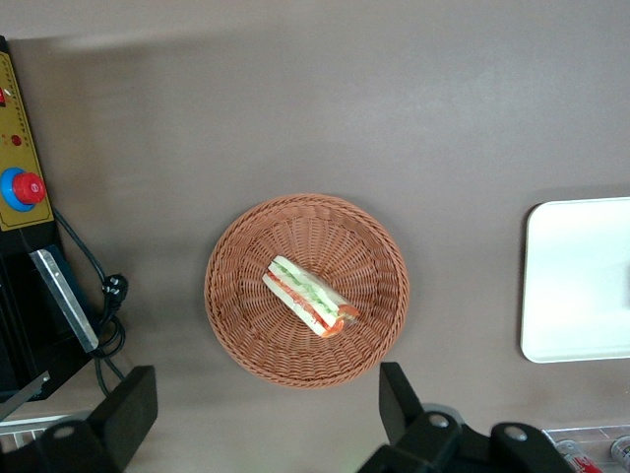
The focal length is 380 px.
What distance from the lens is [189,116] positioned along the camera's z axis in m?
0.549

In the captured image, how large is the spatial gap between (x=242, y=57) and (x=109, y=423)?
52.6cm

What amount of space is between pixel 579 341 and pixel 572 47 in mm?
449

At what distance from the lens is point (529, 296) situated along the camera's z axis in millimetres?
603

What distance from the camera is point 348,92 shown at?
1.781ft

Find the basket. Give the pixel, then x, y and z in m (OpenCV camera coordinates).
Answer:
(237,326), at (-0.122, 0.130, 0.582)

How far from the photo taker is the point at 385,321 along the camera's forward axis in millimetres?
570

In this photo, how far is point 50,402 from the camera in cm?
64.4

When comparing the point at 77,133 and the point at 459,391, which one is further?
the point at 459,391

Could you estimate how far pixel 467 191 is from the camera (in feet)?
1.877

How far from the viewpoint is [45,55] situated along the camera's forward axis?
1.746 ft

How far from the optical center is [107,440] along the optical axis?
110mm

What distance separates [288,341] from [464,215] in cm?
33.4

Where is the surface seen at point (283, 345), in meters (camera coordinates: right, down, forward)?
(-0.055, 0.164, 0.604)

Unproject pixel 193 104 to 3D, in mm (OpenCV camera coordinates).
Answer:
(-178, -196, 546)

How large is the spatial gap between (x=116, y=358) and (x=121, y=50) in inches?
18.63

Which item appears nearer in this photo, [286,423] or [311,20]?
[311,20]

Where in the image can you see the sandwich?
[307,297]

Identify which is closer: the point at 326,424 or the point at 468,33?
the point at 468,33
